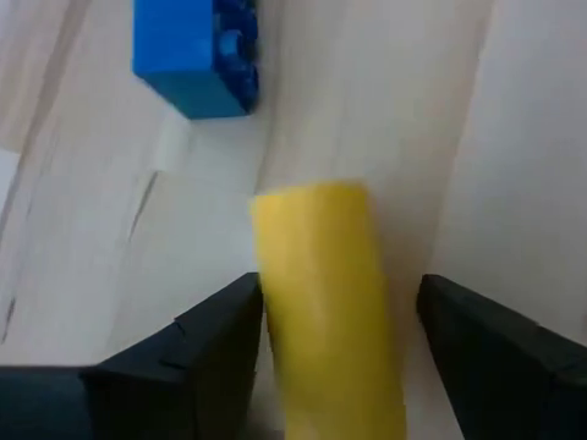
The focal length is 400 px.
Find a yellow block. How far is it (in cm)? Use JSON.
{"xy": [318, 245], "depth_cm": 8.7}
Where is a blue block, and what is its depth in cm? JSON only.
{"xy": [198, 55], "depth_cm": 9.0}
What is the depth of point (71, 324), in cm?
12.0
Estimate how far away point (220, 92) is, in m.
0.104
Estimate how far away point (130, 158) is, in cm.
12.2
